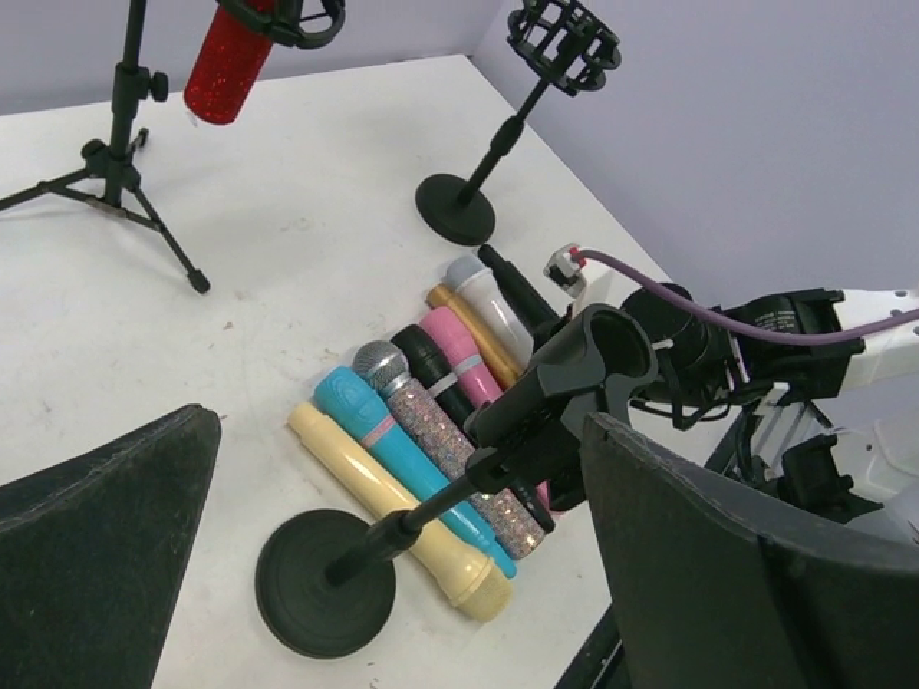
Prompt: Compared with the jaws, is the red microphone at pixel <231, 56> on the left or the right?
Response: left

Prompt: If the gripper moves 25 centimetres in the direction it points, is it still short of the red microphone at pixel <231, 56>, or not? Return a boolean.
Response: true

